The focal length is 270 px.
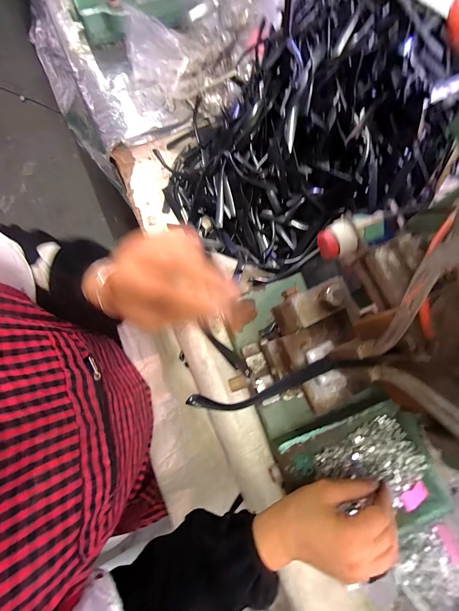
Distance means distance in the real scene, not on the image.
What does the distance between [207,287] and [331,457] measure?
1.061 ft

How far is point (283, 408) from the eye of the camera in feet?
1.33

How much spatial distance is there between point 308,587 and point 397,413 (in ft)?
0.99

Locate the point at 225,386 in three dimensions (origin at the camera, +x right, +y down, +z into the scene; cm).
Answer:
(-0.6, 13.1, 43.7)

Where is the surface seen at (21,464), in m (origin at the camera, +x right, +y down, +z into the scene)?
(-0.149, 0.114, 0.193)

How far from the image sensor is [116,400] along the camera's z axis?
31.1 centimetres

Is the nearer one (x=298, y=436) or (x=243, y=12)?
(x=298, y=436)

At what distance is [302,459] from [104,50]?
2.871ft

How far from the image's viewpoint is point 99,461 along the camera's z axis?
25.3 centimetres

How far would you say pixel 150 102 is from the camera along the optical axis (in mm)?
546

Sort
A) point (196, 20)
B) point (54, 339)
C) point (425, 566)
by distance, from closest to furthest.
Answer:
point (54, 339), point (425, 566), point (196, 20)

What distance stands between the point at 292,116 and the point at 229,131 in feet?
0.36

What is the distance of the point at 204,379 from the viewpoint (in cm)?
44.5

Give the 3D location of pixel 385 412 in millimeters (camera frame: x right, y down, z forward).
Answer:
(222, 152, 382)

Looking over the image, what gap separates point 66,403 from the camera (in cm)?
24.5

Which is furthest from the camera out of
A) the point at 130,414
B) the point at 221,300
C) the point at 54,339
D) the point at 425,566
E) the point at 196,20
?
the point at 196,20

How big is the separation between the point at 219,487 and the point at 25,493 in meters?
0.47

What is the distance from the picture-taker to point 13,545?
0.598ft

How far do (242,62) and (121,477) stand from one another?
29.24 inches

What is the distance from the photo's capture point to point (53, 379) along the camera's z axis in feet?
0.80

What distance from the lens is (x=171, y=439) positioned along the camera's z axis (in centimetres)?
46.2

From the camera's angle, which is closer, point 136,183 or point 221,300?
point 221,300

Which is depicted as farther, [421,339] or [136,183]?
[136,183]
